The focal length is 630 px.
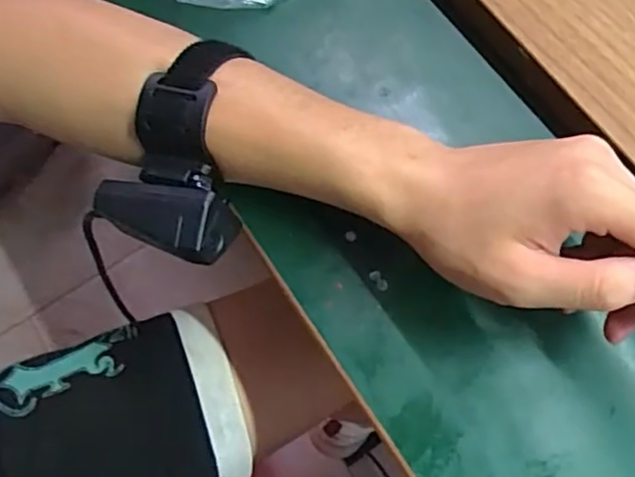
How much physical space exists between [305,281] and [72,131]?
14.2 centimetres

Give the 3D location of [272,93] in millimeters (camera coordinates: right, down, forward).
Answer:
(-21, -70, 307)

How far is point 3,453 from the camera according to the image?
0.454 meters

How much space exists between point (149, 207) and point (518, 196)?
179 mm

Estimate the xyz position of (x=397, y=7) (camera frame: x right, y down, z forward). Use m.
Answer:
(0.050, -0.145, 0.384)

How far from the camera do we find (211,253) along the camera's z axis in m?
0.314

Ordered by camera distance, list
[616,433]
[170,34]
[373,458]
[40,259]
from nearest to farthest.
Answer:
[616,433]
[170,34]
[373,458]
[40,259]

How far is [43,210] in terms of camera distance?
1.143 m

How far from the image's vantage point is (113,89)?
1.049 ft

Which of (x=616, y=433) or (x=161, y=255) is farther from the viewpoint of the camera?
(x=161, y=255)

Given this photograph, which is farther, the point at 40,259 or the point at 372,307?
the point at 40,259

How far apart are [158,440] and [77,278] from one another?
721 millimetres

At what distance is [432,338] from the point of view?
324 millimetres

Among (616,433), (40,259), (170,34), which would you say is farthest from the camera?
(40,259)

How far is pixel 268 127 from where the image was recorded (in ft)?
0.981

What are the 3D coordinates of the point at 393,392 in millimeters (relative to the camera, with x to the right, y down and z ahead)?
(39, 76, 319)

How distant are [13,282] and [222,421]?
81.3 cm

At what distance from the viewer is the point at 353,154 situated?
28.5 cm

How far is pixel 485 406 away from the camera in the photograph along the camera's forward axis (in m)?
0.312

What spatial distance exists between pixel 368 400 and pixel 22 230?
3.197ft

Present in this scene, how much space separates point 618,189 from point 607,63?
137mm

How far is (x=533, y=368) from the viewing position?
0.313 metres

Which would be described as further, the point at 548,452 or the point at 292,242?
the point at 292,242
